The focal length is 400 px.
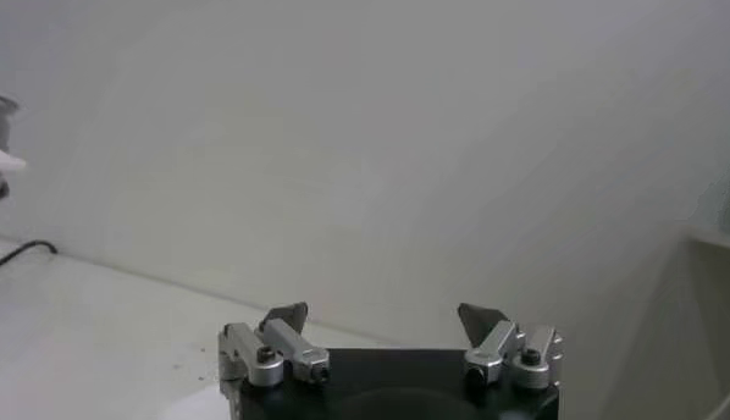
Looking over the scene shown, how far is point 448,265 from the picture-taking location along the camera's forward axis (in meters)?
0.585

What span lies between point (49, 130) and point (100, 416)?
46.7 cm

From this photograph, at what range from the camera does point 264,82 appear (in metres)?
0.568

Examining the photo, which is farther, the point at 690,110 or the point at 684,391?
the point at 684,391

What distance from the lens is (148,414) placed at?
13.18 inches

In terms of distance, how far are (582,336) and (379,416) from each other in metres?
0.579

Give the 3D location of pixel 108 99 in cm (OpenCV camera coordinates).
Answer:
(-37.4, -16.1, 58.0)

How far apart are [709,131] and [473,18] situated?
0.361 meters

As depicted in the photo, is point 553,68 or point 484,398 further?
point 553,68

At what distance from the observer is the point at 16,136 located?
1.943 feet

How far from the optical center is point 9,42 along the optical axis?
22.72 inches

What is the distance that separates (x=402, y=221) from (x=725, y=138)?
0.459m

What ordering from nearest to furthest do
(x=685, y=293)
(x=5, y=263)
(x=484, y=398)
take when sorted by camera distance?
1. (x=484, y=398)
2. (x=5, y=263)
3. (x=685, y=293)

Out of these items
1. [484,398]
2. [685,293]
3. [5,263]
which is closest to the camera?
[484,398]

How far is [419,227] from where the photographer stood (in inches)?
22.86

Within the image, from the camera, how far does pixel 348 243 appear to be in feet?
1.930

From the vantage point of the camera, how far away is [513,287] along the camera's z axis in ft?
1.918

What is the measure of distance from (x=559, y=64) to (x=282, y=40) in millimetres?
383

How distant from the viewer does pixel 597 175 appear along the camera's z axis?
1.837 feet

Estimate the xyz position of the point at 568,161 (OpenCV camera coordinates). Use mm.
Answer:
(286, -68, 560)

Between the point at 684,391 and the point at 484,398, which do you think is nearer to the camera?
the point at 484,398

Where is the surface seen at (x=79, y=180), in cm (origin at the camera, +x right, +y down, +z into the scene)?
(-42.6, -4.5, 59.4)

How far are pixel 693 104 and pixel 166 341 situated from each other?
74.2cm
